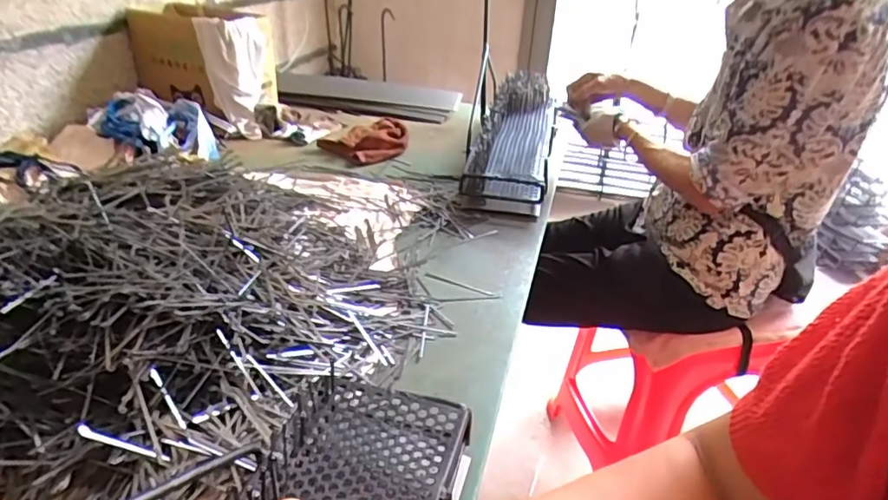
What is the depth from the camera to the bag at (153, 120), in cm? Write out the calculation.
Edges: (87, 124), (217, 140)
True size across the line of sight ≈ 28.8 cm
Size in pixels = sqrt((217 - 87)^2 + (140 - 124)^2) = 131 px
Focal length ≈ 550 px
Distance = focal length * true size / size in pixels = 550 * 28.8 / 131 = 120.9 cm
